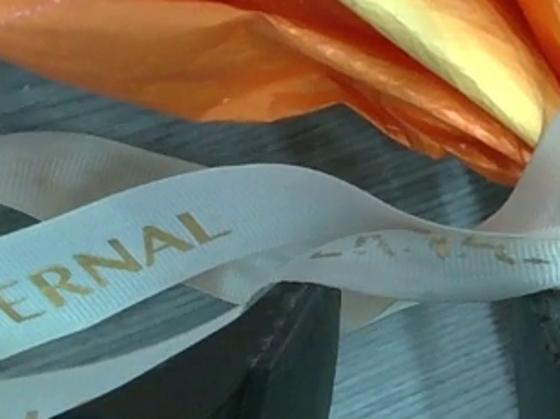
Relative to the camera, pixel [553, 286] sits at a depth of 122 mm.
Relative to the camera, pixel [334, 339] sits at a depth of 139 mm.
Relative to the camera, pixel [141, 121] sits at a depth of 164 mm.
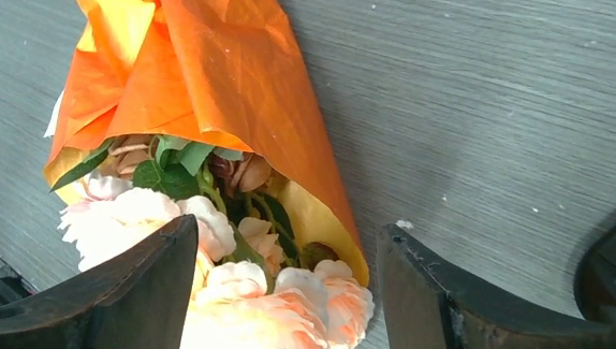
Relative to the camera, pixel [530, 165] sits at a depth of 239 mm.
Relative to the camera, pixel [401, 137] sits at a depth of 268 mm.
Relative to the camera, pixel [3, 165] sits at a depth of 430 mm.
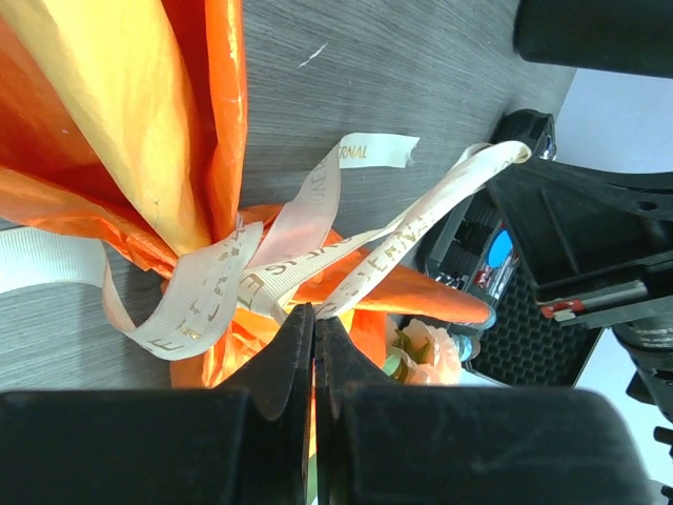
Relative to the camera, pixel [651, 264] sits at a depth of 227 mm.
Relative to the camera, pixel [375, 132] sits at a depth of 335 mm.
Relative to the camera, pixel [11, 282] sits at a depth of 166 mm.
